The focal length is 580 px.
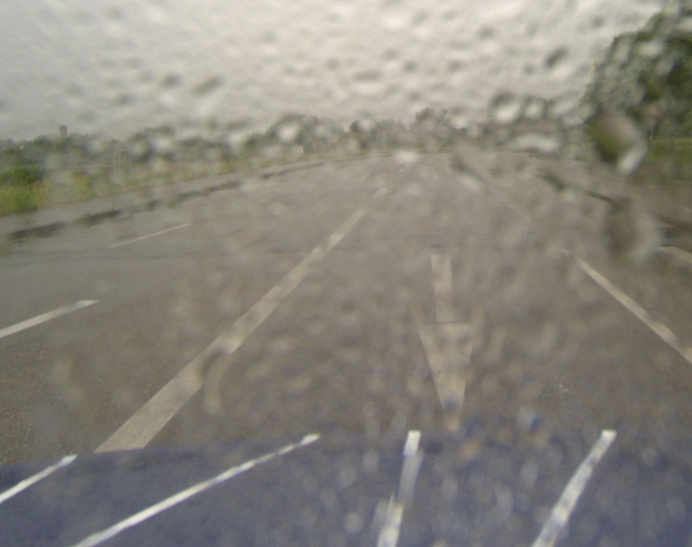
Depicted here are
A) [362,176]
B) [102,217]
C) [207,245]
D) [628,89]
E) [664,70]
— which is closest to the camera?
[207,245]

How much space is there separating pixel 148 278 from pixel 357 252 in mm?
2866

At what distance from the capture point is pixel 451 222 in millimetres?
11393

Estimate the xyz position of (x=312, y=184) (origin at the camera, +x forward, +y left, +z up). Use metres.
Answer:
(23.29, 1.24, 3.61)

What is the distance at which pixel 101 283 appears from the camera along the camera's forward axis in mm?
8280

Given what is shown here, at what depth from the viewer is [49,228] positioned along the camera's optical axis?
13.9m

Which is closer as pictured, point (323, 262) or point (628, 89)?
point (323, 262)

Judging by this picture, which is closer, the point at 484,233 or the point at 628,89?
the point at 484,233

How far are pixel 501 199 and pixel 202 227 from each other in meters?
7.42

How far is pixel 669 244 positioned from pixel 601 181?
39.8ft

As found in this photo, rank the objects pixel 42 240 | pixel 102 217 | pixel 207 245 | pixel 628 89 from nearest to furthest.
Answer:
pixel 207 245 → pixel 42 240 → pixel 102 217 → pixel 628 89

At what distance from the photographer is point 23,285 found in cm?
854

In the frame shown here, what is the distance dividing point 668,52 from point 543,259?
30.2m

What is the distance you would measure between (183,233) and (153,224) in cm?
243

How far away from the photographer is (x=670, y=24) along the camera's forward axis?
99.0 feet

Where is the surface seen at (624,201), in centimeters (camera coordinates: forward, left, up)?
(1324, -677, 168)

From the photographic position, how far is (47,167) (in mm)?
64422

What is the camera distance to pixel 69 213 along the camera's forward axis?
16.0m

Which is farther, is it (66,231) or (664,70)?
(664,70)

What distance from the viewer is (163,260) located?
9.52 meters

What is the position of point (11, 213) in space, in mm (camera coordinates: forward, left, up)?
(15310, 8106, 1610)

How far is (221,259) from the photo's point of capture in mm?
9203

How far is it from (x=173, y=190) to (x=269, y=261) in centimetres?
1401
